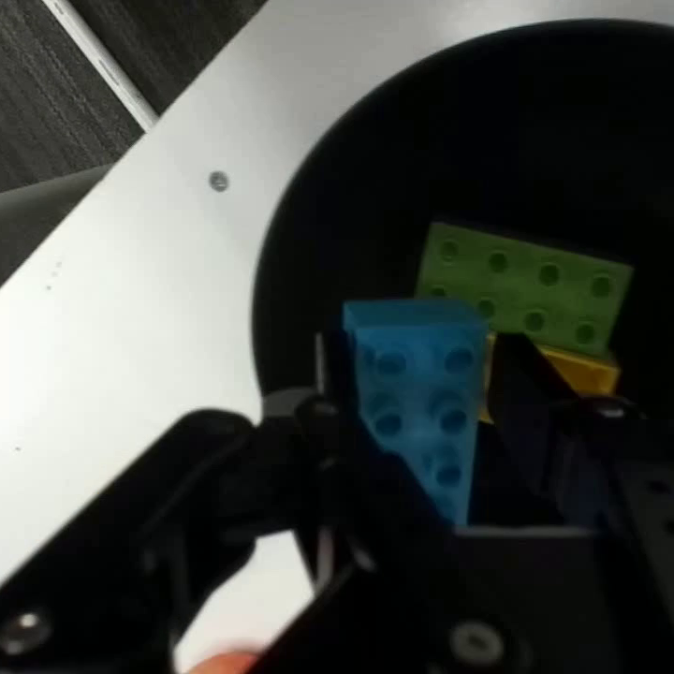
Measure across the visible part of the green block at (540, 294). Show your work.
Actual span ~ 6.4 cm
Endpoints: (420, 265), (618, 314)
Apparent span = sqrt((618 - 420)**2 + (314 - 265)**2) = 204 px
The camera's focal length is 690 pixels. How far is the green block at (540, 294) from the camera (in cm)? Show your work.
Depth = focal length * actual span / apparent span = 690 * 6.4 / 204 = 21.6 cm
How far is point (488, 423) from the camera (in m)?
0.250
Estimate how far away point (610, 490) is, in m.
0.096
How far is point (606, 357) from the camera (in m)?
0.224
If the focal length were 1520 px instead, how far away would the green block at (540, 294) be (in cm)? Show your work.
Depth = focal length * actual span / apparent span = 1520 * 6.4 / 204 = 47.7 cm
